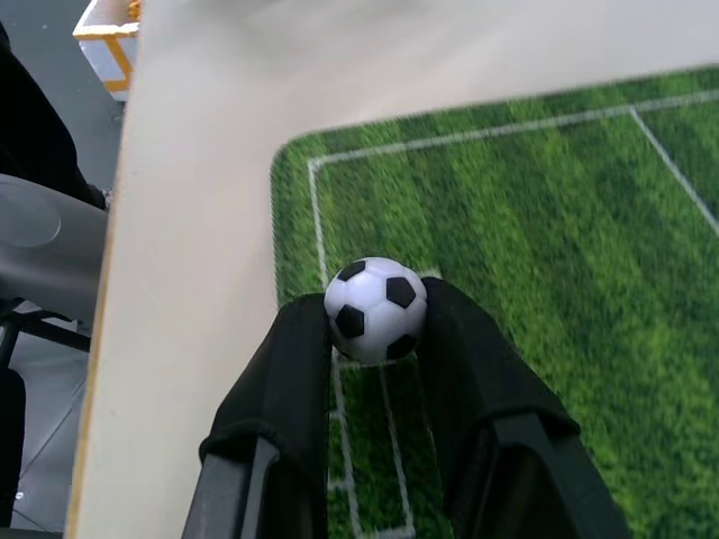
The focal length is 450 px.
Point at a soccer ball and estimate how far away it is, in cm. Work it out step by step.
Pixel: (375, 298)
Edges: (375, 257), (375, 361)
Apparent size = 361 - 257 = 104 px
Real size: about 2.0 cm
Depth = focal length * real size / apparent size = 450 * 2.0 / 104 = 8.7 cm
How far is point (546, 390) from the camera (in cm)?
6.4
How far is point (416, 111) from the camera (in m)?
0.147
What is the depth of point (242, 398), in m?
0.065
